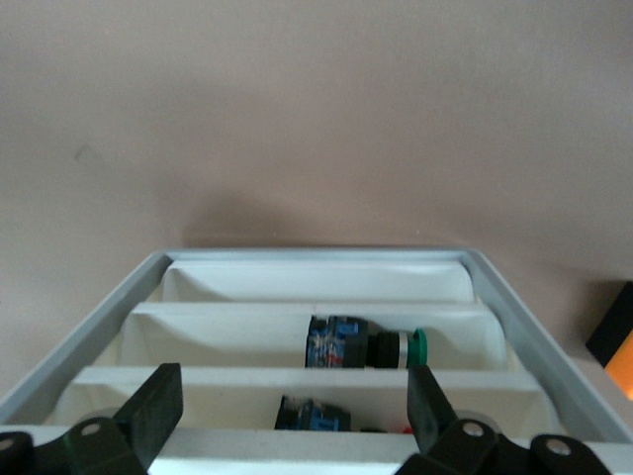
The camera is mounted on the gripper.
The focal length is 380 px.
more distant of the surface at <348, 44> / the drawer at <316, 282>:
the drawer at <316, 282>
